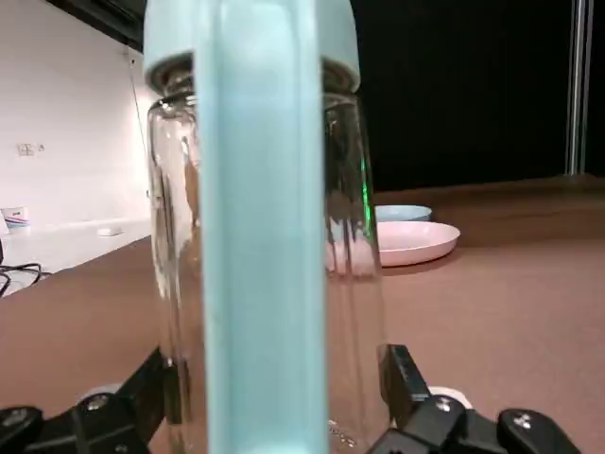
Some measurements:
Prompt: What's the camera depth reading for the upright jar @ (354,285)?
A. 0.126 m
B. 0.074 m
Response: A

Prompt: Give me the depth of the point at (485,391).
A. 0.095 m
B. 0.193 m
C. 0.047 m
Response: B

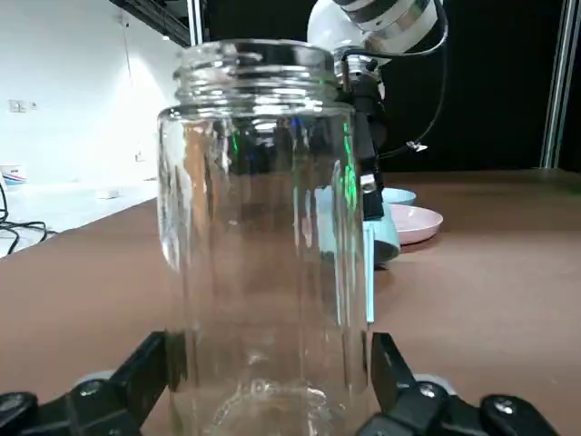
Prompt: What's the camera depth reading for the point at (177,305)?
A. 0.114 m
B. 0.061 m
C. 0.032 m
D. 0.017 m
Response: A

Prompt: Give me the depth of the jar @ (268,236).
A. 0.203 m
B. 0.108 m
Response: B

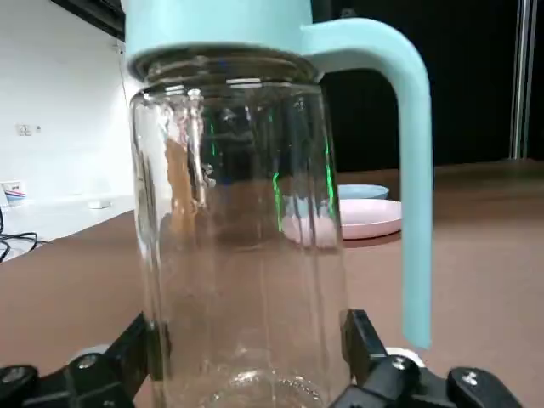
Prompt: What's the camera depth reading for the light-blue lid @ (221,29)?
A. 0.150 m
B. 0.094 m
C. 0.059 m
D. 0.240 m
Response: B

Prompt: Give me the depth of the point at (93,299).
A. 0.067 m
B. 0.313 m
C. 0.144 m
D. 0.677 m
Response: B

